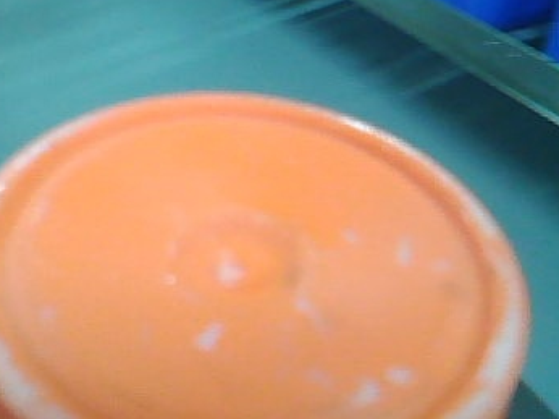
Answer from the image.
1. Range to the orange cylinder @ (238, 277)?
87 millimetres
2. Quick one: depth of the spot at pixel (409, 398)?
81 millimetres
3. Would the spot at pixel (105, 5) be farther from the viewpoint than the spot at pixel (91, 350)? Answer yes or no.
yes
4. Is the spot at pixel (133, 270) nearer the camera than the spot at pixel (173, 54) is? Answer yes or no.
yes
